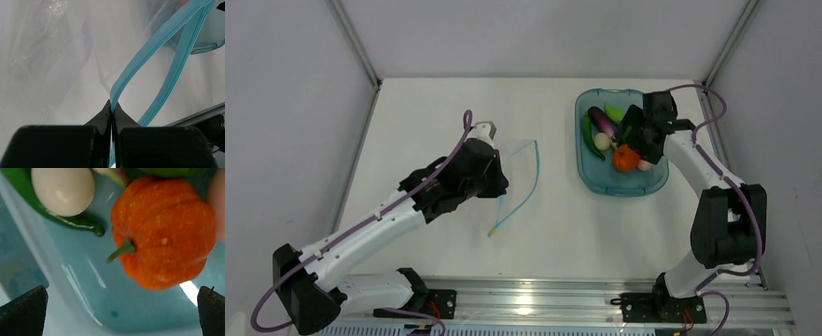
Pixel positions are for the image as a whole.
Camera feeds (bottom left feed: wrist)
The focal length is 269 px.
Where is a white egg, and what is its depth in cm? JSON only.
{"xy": [62, 179], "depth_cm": 21.3}
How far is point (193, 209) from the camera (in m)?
0.171
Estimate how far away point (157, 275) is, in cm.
17.8
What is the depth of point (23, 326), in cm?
11.1
